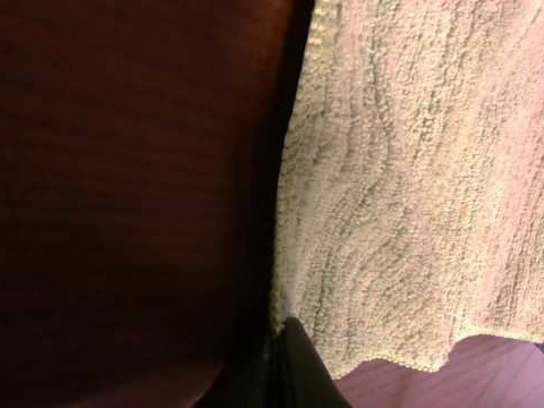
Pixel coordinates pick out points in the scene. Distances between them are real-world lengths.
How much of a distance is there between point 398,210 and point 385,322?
0.041 meters

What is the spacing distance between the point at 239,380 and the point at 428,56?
10.6 cm

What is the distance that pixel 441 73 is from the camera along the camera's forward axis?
119 mm

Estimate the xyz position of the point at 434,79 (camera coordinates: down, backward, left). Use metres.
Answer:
(-0.040, -0.118, -0.052)

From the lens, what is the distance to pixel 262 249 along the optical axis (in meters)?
0.087

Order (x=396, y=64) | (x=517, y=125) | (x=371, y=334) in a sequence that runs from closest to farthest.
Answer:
1. (x=396, y=64)
2. (x=371, y=334)
3. (x=517, y=125)

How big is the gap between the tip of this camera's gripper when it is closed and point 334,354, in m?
0.031

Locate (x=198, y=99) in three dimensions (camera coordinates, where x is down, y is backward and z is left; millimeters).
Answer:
(-20, -69, 14)

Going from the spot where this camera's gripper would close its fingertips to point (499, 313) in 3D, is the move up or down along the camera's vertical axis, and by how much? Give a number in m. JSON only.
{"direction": "down", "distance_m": 0.025}

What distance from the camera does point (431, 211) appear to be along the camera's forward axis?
0.136m

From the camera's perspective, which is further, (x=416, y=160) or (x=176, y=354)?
(x=416, y=160)

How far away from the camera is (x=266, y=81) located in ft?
0.253

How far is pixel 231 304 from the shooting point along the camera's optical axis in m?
0.085

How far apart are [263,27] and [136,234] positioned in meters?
0.047

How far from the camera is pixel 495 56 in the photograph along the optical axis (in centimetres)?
13.7

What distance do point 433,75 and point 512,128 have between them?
0.240 feet

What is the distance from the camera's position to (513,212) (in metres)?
0.183

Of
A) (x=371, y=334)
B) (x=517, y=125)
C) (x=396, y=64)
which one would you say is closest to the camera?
(x=396, y=64)

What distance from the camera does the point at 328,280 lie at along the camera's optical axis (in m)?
0.107

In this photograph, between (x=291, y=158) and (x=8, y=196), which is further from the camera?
(x=291, y=158)

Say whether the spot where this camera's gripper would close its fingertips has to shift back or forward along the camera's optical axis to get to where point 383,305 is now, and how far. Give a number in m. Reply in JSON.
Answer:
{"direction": "forward", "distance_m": 0.030}

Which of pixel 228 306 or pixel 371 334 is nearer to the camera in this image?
pixel 228 306

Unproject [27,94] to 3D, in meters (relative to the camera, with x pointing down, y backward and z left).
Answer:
(-0.016, -0.052, 0.035)

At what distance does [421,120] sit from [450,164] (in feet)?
0.092

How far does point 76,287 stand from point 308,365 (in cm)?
4.3

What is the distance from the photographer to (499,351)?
24.9cm

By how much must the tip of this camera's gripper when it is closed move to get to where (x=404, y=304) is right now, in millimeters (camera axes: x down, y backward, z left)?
(2, -36, -48)
